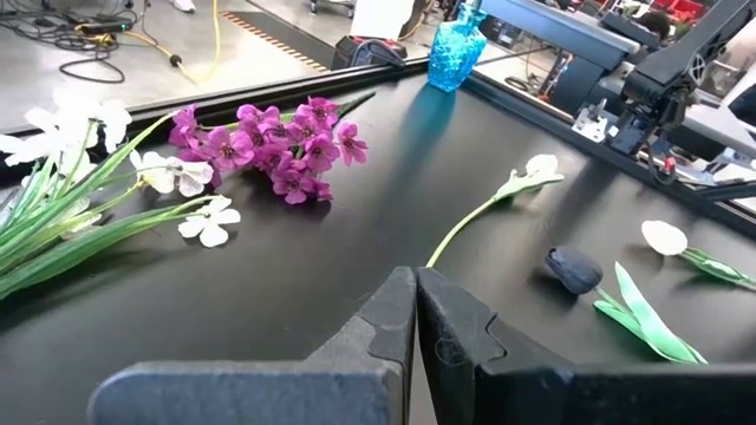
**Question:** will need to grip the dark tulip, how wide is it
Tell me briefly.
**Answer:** Looks like 3.0 cm.

